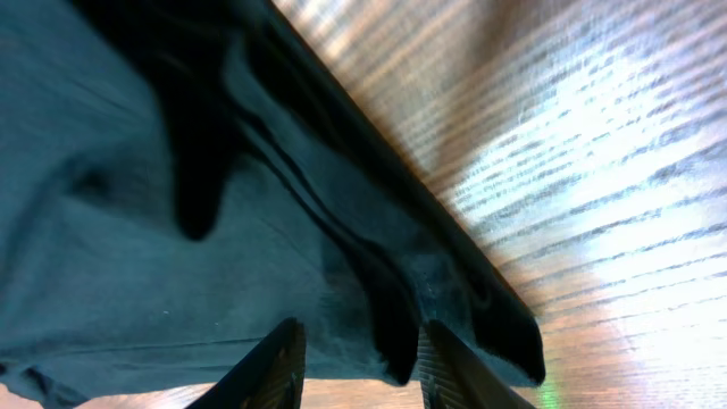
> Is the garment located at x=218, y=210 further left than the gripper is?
yes
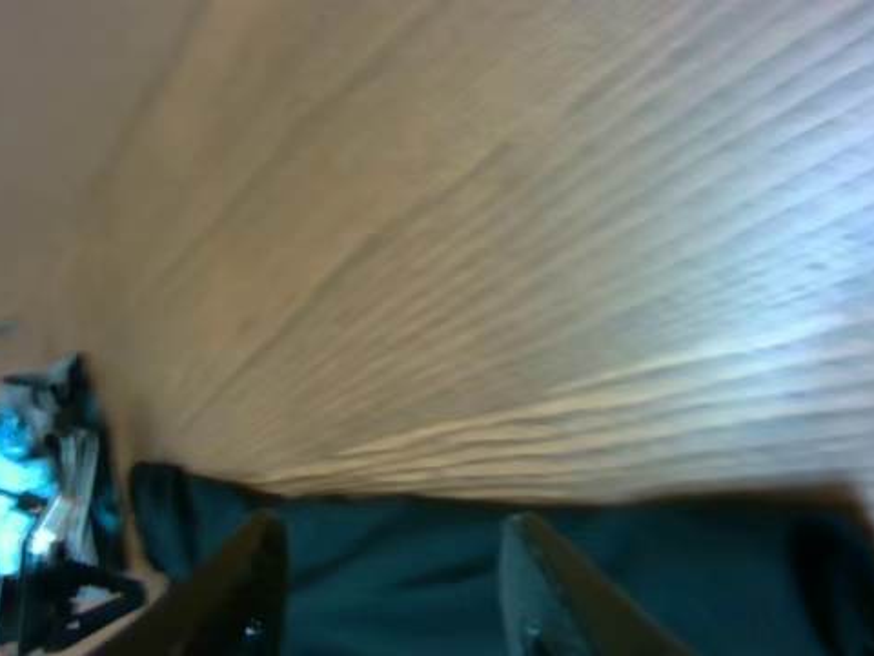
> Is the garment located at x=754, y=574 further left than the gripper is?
no
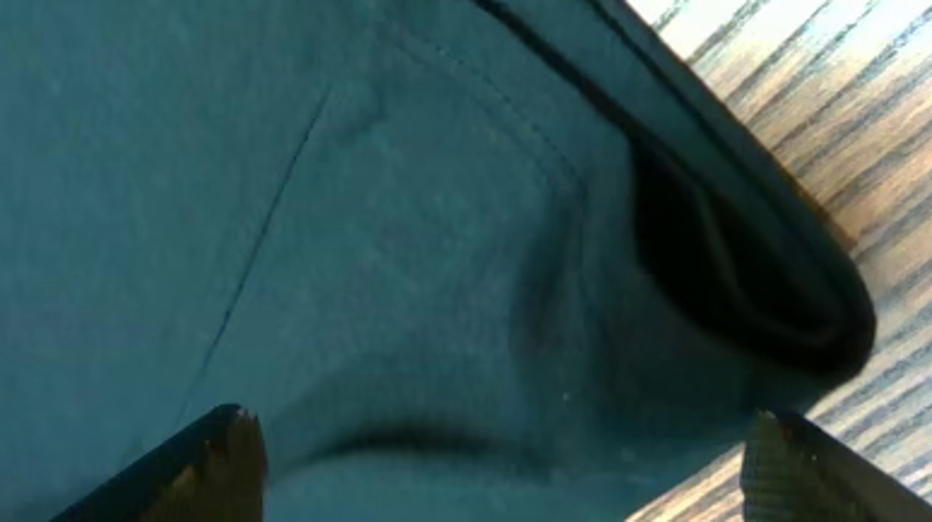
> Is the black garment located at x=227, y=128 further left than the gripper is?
yes
